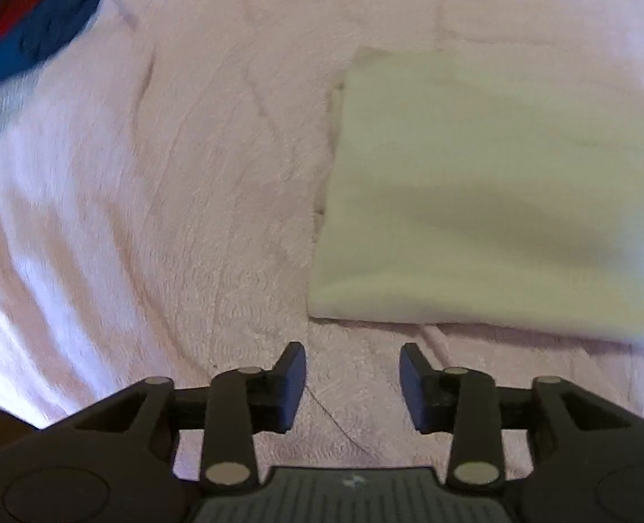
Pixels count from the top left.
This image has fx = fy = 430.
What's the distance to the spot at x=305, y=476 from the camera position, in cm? 6.2
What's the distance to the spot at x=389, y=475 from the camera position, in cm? 6.2
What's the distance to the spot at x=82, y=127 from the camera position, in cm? 36.6
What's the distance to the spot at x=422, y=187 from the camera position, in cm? 30.6
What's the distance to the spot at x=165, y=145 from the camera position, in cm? 35.1
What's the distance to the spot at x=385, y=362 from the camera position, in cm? 27.7
